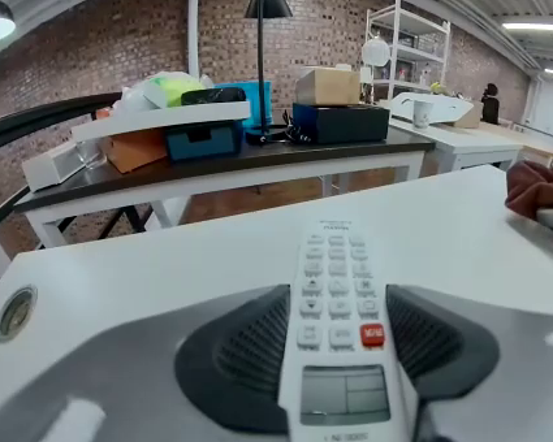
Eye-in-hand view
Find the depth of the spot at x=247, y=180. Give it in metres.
0.42 metres, roughly.
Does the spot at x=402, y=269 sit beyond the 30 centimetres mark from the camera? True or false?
false
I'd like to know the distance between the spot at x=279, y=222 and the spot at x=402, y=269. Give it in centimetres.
It's about 11 centimetres.
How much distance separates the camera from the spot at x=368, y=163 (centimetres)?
That's 43 centimetres.
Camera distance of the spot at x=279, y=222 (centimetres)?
About 19 centimetres from the camera.
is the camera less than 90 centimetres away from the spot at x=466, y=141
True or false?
true
